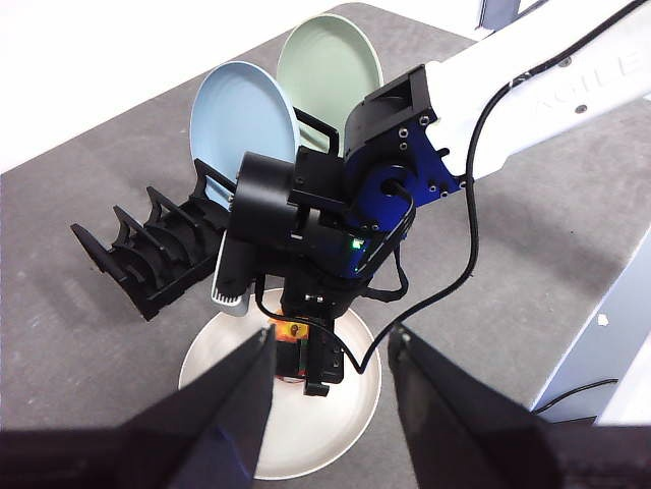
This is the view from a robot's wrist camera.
Please tell me the depth of the blue plate at pixel (239, 113) as seen from the camera. Measure in mm.
=> 608mm.
Give the depth of the pale green plate at pixel (326, 66) relative to the camera. Measure in mm.
=> 663mm.
Say how far the blue plate at pixel (239, 113) is from the pale green plate at pixel (326, 66). Measure in mm.
=> 150mm.
Of the two, the surface at (200, 362) and the surface at (193, 134), which is closest to the camera?
=> The surface at (200, 362).
Estimate how far from the lens the plate rack at pixel (154, 256) is. Measure in mm.
=> 566mm.
What distance is the surface at (62, 84) from the camera at? Measure in mm.
=> 730mm.
